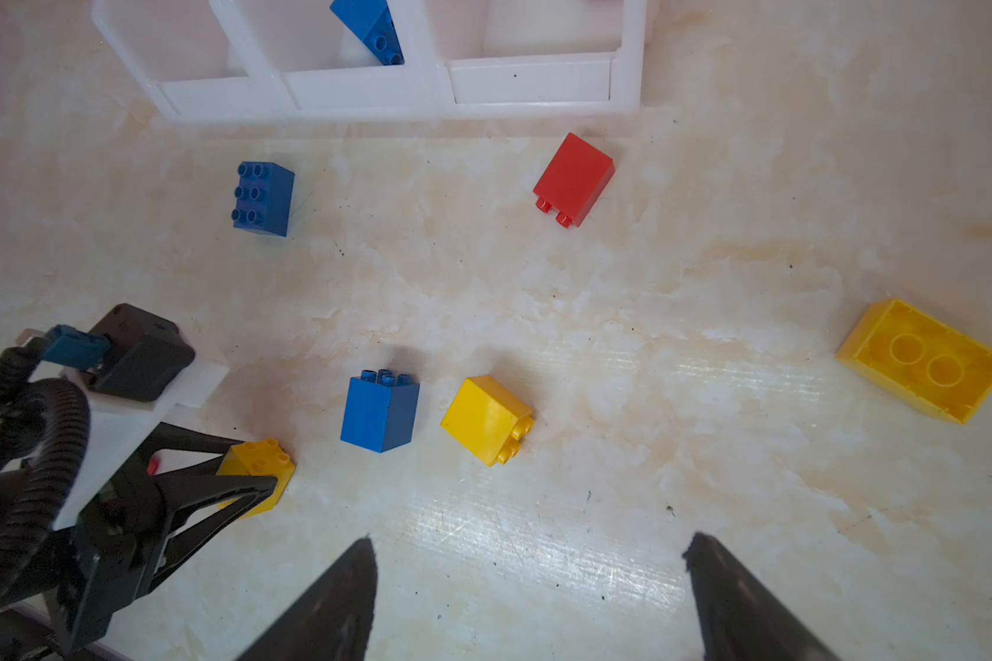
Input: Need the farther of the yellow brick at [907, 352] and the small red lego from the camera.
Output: Of the yellow brick at [907, 352] and the small red lego, the one sitting further away is the small red lego.
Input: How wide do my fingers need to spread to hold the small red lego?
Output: Edge to edge, the small red lego spans 3.5 cm.
